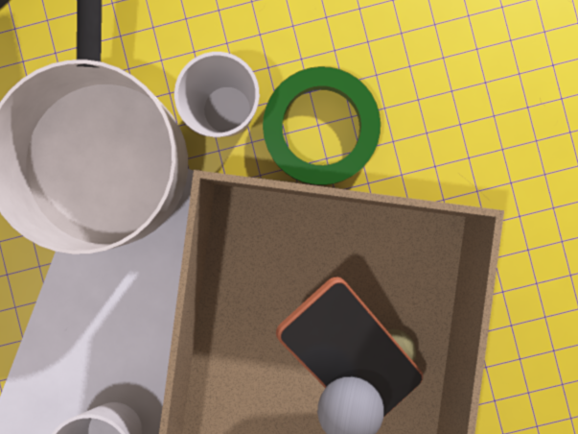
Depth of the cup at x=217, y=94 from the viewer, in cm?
75.7 centimetres
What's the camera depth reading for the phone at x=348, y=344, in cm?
67.3 centimetres
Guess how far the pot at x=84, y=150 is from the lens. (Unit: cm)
75.8 centimetres
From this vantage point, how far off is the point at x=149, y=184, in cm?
75.7 centimetres
